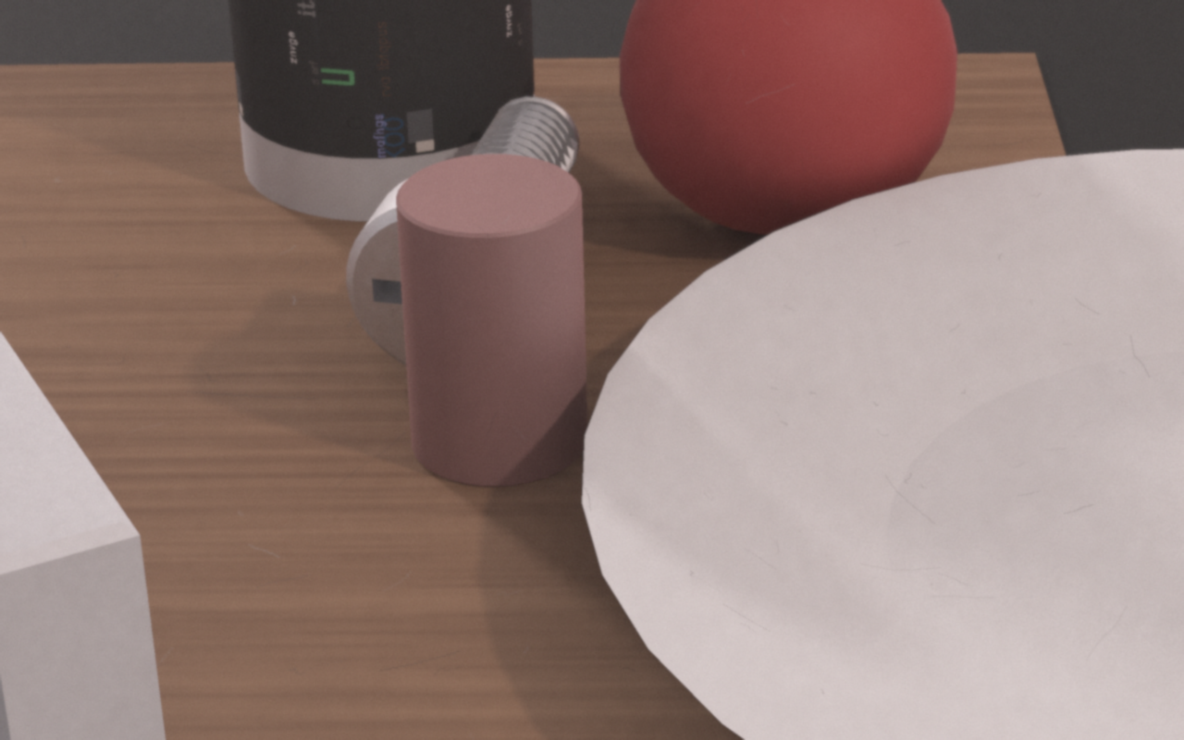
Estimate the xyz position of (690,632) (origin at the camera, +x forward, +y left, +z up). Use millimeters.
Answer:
(418, -15, -40)

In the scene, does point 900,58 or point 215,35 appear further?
point 215,35

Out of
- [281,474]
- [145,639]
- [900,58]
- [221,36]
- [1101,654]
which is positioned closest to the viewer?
[145,639]

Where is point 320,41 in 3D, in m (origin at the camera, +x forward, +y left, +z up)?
(0.568, 0.057, 0.069)

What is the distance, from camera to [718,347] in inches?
19.65

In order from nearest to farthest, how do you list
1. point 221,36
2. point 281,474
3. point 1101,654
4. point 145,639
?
point 145,639, point 1101,654, point 281,474, point 221,36

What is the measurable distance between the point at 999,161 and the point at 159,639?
9.52 inches

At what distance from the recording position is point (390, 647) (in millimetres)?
451

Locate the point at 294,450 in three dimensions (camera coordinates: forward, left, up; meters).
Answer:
(0.506, 0.055, -0.015)

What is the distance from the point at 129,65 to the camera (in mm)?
664

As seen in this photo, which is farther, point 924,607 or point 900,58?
point 900,58

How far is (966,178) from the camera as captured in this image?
549 millimetres

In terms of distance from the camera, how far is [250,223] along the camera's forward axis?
58.8 cm

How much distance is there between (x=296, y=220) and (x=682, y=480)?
0.158 metres

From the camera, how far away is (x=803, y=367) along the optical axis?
50.2cm

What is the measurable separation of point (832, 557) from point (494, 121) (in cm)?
15.3

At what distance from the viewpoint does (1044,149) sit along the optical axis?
24.07 inches

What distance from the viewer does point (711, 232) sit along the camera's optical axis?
0.579m

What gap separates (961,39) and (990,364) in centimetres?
17.6

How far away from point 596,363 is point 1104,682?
0.455ft

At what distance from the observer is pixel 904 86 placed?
1.781ft

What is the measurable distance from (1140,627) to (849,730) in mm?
67
